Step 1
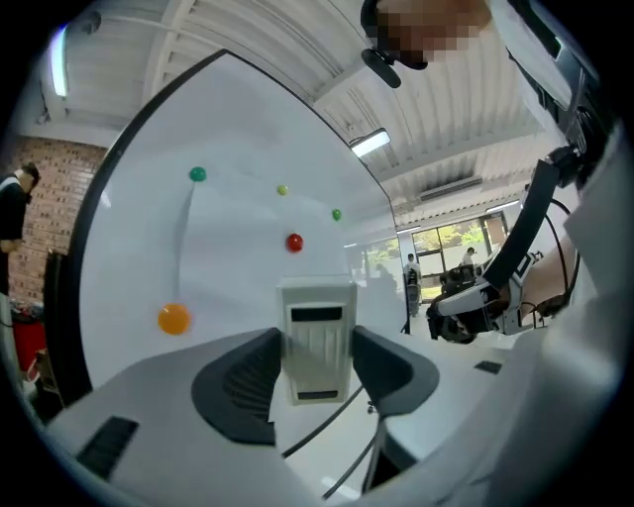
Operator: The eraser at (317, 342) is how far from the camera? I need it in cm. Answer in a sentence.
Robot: The eraser at (317, 342) lies at roughly 9.9 cm from the camera.
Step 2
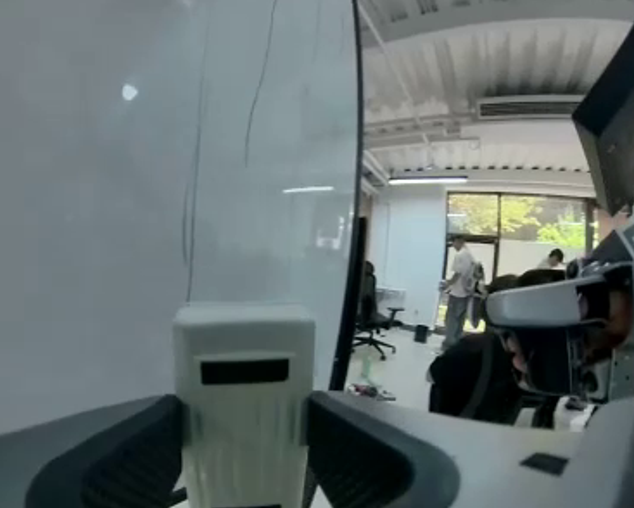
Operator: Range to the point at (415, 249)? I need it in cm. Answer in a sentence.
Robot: The photo places the point at (415, 249) at a depth of 510.9 cm.
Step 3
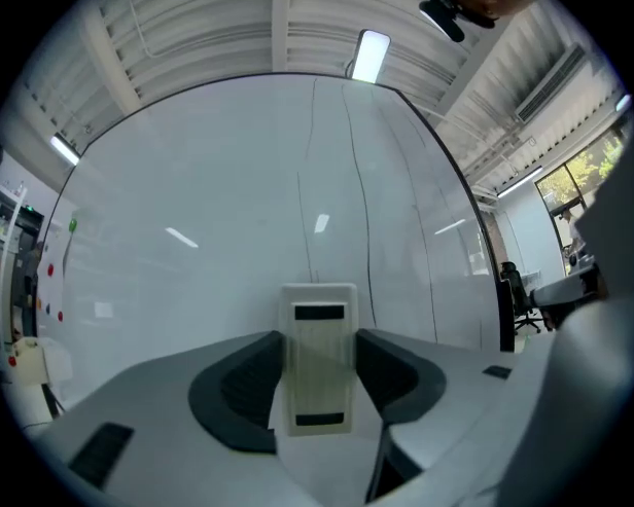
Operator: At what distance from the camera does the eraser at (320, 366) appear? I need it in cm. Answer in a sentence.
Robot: The range from the camera to the eraser at (320, 366) is 9.1 cm.
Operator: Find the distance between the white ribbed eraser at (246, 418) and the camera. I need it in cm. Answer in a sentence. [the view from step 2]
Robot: The estimated depth of the white ribbed eraser at (246, 418) from the camera is 8.4 cm.
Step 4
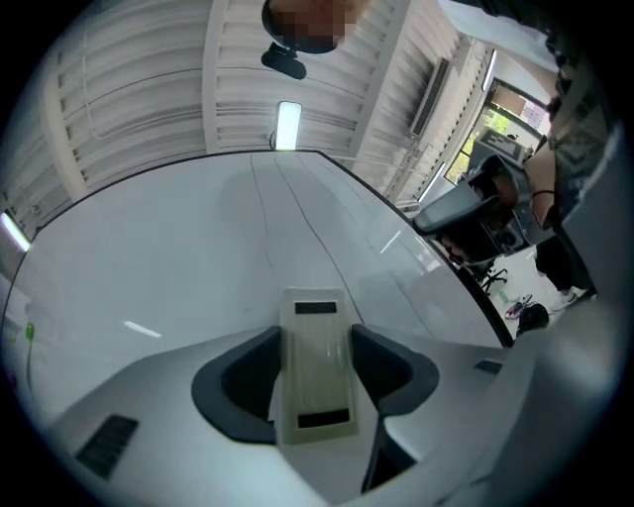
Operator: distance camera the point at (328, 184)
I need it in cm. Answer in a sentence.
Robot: The camera is separated from the point at (328, 184) by 36.7 cm.
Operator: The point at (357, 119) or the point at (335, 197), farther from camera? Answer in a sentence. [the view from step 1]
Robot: For the point at (357, 119) versus the point at (335, 197), the deeper object is the point at (357, 119).
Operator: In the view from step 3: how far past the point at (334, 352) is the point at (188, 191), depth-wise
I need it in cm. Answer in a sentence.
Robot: Along the optical axis, the point at (188, 191) is offset behind the point at (334, 352) by 7.4 cm.
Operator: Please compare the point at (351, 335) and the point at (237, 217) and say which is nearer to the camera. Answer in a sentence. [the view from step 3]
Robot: Between the point at (351, 335) and the point at (237, 217), the one closer to the camera is the point at (351, 335).
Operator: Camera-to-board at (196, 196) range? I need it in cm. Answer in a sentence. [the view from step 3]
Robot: The board at (196, 196) sits 16.7 cm from the camera.
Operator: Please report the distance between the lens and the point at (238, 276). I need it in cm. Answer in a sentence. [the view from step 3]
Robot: From the look of it, the point at (238, 276) is 15.0 cm from the camera.
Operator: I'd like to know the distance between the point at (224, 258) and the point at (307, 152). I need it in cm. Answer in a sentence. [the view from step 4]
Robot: A straight line from the point at (224, 258) to the point at (307, 152) would be 55.5 cm long.
